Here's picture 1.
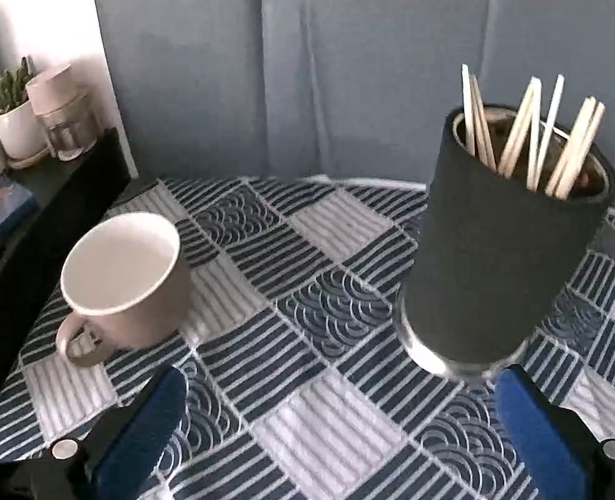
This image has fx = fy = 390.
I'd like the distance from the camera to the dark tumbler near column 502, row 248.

approx. 179 mm

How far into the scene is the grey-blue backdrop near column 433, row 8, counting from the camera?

approx. 275 mm

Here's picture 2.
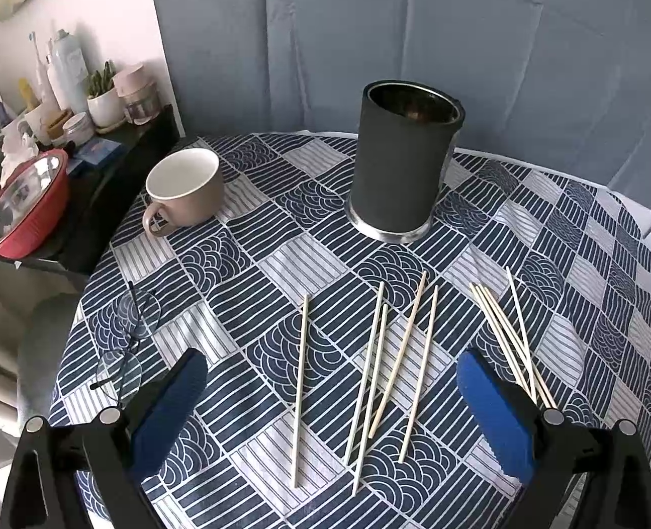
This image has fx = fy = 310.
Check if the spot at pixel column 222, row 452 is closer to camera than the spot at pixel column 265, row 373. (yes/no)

yes

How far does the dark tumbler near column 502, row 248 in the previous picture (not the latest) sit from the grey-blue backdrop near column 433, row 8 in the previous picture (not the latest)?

approx. 231 mm

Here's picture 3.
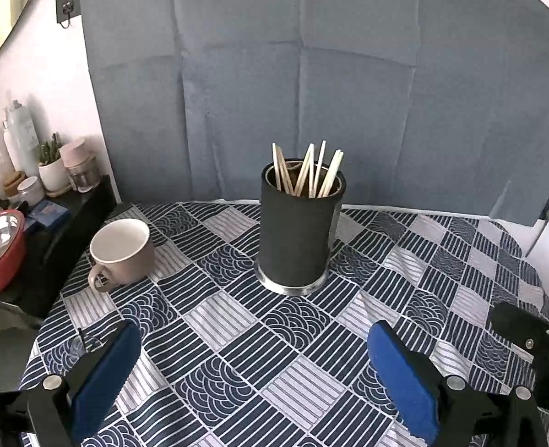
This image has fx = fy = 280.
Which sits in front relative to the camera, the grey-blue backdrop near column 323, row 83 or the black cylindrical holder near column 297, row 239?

the black cylindrical holder

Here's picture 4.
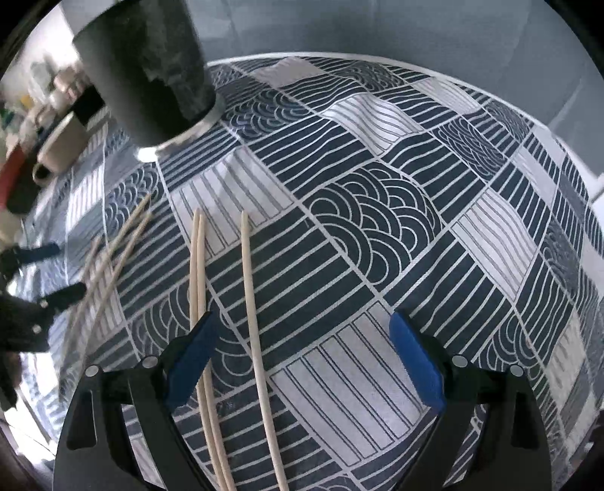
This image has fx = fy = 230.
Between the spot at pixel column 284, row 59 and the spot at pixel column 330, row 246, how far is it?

approx. 297 mm

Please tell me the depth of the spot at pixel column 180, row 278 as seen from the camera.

approx. 134 mm

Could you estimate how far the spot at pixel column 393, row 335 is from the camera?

approx. 106 mm

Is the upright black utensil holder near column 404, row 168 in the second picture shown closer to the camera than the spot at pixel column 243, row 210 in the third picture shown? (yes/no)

yes

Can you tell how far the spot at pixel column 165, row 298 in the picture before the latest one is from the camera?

approx. 385 mm

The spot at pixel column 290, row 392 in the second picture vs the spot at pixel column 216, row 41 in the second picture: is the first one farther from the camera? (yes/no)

no

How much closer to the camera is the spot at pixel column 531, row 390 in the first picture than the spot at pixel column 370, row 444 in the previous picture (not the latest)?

148 mm

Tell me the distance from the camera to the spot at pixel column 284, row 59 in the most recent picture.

approx. 247 mm

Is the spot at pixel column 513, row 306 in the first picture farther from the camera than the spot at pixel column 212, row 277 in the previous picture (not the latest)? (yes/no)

no

